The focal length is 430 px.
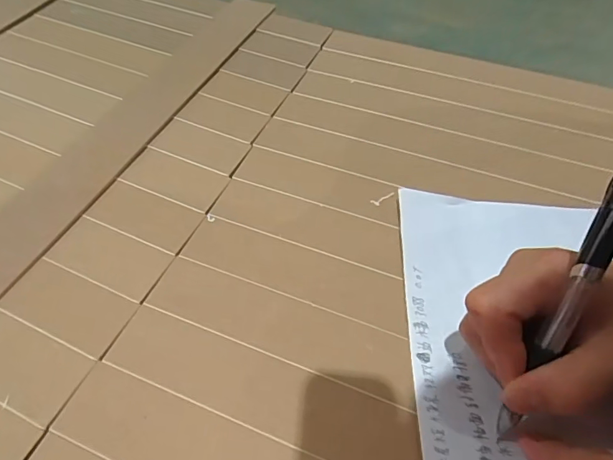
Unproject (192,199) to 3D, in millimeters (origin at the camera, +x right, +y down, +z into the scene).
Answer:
(-84, -22, 314)

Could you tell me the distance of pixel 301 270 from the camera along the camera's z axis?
0.924 ft

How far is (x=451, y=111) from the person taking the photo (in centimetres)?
39.5

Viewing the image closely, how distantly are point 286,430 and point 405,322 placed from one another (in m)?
0.09

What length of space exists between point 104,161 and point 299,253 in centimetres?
17.0

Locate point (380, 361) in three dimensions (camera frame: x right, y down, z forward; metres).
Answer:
(0.041, 0.074, 0.245)

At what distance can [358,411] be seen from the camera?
0.23m

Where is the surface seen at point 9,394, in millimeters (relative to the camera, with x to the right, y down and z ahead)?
(-157, 87, 218)

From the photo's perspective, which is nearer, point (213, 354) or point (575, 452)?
point (575, 452)

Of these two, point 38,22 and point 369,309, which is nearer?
point 369,309

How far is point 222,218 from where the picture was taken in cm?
30.6

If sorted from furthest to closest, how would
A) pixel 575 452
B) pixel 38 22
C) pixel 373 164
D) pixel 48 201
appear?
pixel 38 22 → pixel 373 164 → pixel 48 201 → pixel 575 452

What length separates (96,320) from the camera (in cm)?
24.9

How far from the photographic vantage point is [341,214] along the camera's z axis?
31.4 cm

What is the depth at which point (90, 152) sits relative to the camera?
336 millimetres

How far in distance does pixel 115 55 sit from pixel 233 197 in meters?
0.22

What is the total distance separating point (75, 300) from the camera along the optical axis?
25.6 centimetres

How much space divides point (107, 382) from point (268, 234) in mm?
135

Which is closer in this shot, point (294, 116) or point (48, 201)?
point (48, 201)

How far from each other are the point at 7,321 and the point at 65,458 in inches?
3.59

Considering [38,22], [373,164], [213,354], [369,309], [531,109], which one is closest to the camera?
[213,354]

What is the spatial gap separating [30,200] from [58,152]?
0.05 meters

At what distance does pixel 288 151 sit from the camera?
13.82 inches
